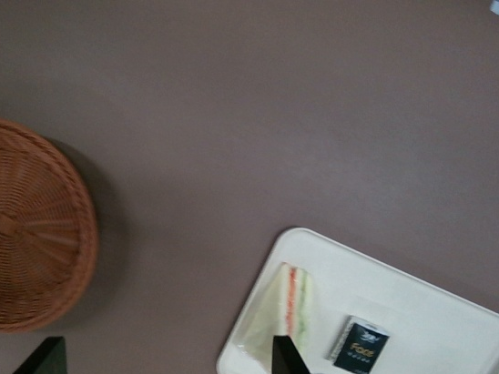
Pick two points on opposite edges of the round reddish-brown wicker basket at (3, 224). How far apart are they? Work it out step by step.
Real size ≈ 28.6 cm
Opposite edges: (10, 122), (10, 331)
Size in the image = 331 - 122 = 209 px
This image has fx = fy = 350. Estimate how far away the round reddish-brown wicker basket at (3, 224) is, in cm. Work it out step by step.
Distance = focal length * real size / size in the image = 350 * 28.6 / 209 = 47.9 cm
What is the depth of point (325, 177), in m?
0.483
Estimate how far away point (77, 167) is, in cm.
50.1
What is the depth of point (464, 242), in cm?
48.3
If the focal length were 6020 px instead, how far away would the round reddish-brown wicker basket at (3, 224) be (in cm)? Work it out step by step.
Distance = focal length * real size / size in the image = 6020 * 28.6 / 209 = 823.8 cm
